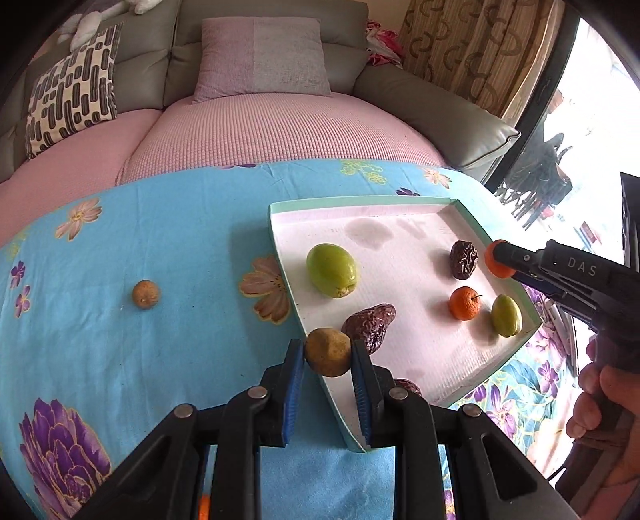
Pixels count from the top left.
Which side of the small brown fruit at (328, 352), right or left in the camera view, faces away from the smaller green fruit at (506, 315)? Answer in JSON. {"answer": "left"}
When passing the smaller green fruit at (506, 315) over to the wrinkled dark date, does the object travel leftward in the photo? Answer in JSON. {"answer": "yes"}
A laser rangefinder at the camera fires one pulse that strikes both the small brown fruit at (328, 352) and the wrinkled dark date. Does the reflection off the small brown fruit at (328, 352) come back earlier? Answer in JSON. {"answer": "yes"}
